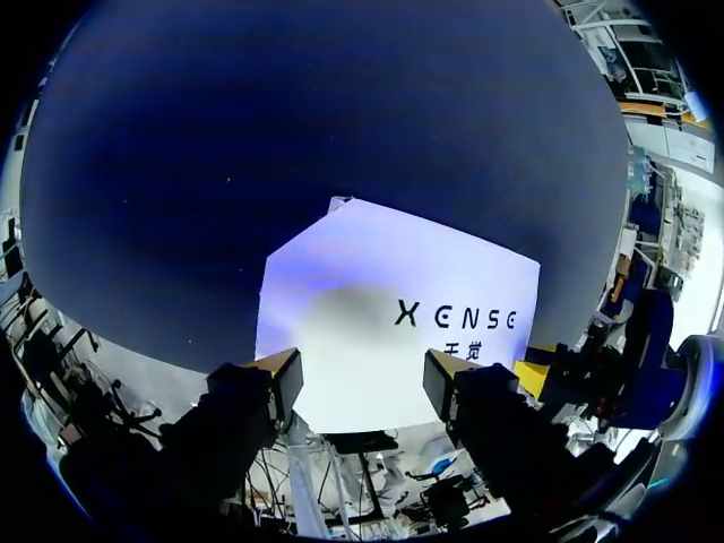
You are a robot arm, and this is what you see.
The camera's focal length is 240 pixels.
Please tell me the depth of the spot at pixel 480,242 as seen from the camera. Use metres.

0.158

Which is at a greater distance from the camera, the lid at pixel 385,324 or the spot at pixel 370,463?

spot at pixel 370,463

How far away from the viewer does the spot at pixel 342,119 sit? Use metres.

0.144

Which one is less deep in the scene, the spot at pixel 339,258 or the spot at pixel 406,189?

spot at pixel 339,258

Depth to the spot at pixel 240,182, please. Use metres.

0.141

